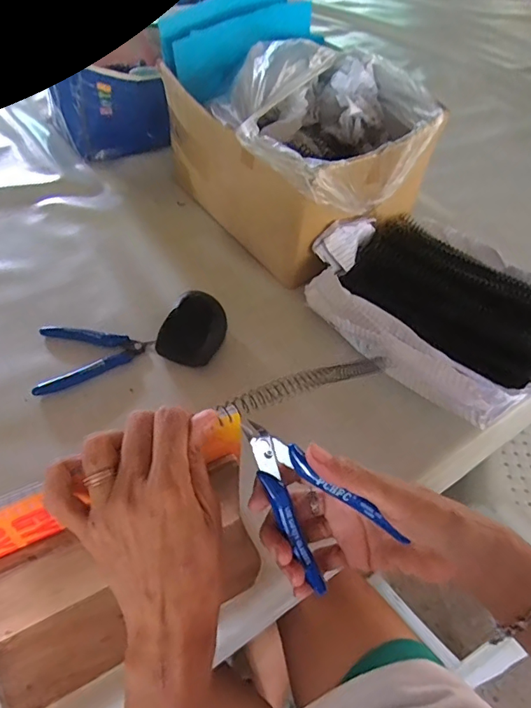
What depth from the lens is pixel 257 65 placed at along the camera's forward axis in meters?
0.534

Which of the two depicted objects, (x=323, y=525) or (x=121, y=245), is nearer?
(x=323, y=525)

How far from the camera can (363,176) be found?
19.71 inches

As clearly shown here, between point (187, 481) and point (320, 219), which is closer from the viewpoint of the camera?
point (187, 481)

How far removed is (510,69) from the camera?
0.967 metres

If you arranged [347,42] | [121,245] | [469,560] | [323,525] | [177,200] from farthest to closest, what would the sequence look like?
[347,42] > [177,200] > [121,245] > [323,525] > [469,560]

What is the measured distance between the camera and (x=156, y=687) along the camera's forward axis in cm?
24.8

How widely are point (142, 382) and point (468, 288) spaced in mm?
362

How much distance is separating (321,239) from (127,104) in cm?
34.2

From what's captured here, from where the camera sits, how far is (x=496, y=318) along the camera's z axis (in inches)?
19.52

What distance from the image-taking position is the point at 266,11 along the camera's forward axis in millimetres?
585

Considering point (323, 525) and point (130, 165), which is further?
point (130, 165)

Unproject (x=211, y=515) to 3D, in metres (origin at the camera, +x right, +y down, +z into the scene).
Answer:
(-0.031, 0.092, 0.275)

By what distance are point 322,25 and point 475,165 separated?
595mm

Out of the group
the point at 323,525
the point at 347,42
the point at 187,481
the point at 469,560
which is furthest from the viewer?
the point at 347,42

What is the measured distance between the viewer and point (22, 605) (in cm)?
31.4

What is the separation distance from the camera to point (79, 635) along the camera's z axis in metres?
0.353

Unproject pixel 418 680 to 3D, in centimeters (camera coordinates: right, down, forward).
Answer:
(14.9, 31.8, 46.9)

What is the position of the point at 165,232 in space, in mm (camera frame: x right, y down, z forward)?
(-128, -156, 618)

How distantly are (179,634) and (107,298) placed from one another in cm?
39.2

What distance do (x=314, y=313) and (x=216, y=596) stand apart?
0.336 metres

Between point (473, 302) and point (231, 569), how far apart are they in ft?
1.183

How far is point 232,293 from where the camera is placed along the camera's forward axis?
56.4 cm
